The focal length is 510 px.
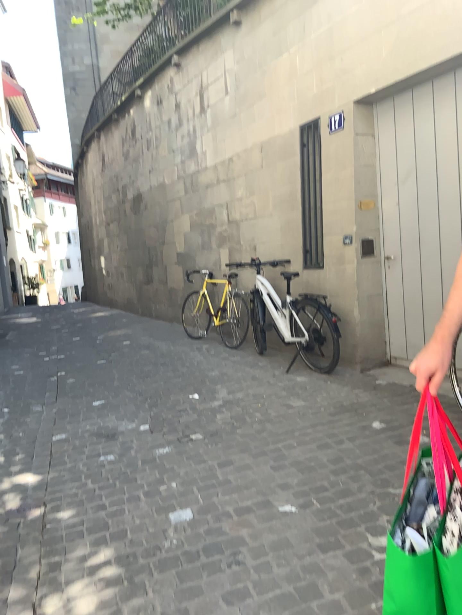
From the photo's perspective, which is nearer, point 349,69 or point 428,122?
point 428,122

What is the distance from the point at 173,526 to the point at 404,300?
3004 millimetres

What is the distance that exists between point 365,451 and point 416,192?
2.31m

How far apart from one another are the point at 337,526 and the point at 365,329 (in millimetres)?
2686

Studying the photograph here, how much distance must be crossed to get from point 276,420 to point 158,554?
1.61m

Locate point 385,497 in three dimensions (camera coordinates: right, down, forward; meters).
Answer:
(0.72, 0.91, 2.43)

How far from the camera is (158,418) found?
3.96 metres

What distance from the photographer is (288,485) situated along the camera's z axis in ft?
8.74

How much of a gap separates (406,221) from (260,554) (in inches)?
125

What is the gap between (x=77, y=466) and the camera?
10.5 ft

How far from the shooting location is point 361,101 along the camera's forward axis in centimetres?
448

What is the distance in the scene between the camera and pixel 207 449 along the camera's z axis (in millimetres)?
3262

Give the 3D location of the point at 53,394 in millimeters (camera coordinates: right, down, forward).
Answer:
(-1709, 844, 4910)

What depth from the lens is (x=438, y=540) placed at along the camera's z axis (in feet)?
4.13

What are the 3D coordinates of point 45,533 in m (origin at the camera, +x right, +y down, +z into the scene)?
(-0.89, 1.09, 2.47)

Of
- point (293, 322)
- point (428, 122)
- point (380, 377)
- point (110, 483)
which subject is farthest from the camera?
point (293, 322)

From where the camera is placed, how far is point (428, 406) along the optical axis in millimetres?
1352

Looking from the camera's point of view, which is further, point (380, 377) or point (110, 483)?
point (380, 377)

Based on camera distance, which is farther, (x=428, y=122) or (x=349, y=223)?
(x=349, y=223)

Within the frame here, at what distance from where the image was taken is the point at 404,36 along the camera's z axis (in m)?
3.91

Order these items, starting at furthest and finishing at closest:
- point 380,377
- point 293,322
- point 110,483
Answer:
point 293,322 > point 380,377 > point 110,483

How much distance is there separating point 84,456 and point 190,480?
2.93 ft

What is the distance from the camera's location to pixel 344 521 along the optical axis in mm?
2271
